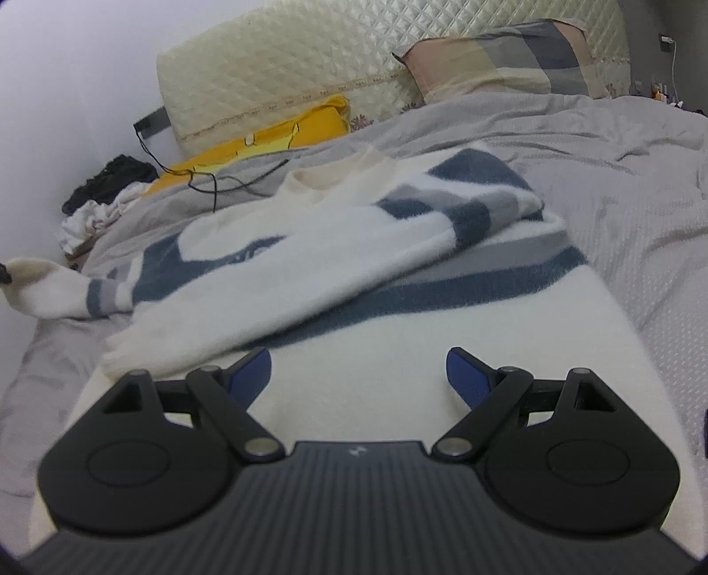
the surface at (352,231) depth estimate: 0.305 m
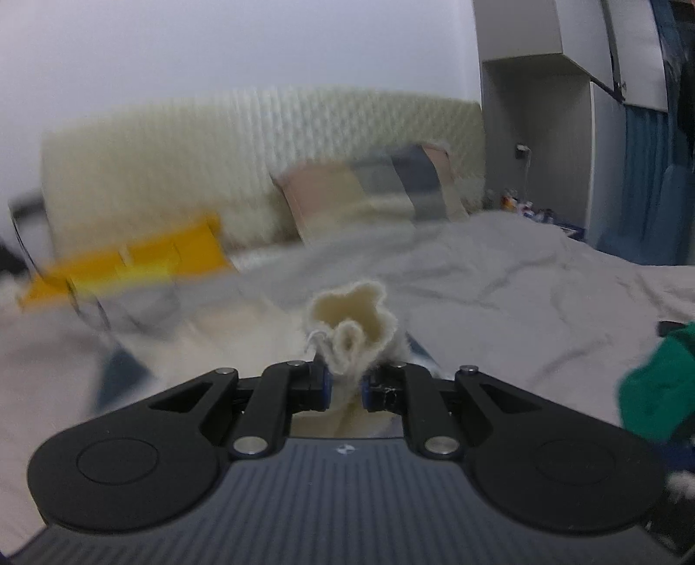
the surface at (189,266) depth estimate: 0.696 m
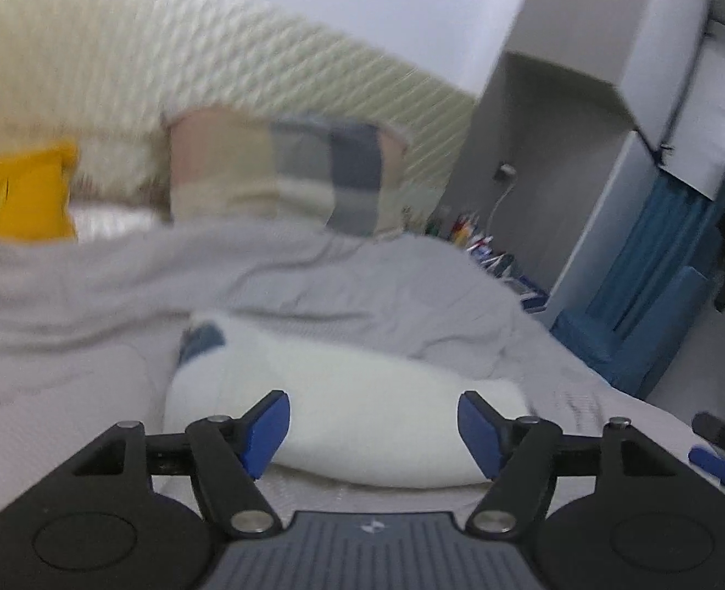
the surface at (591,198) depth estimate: 1.368 m
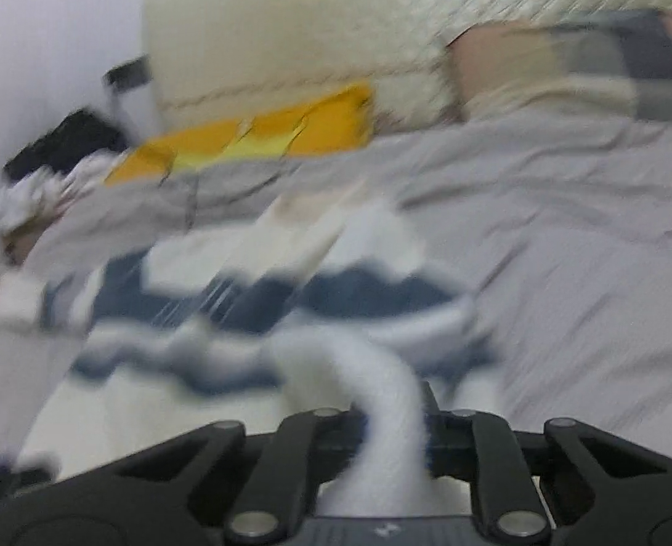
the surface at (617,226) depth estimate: 0.510 m
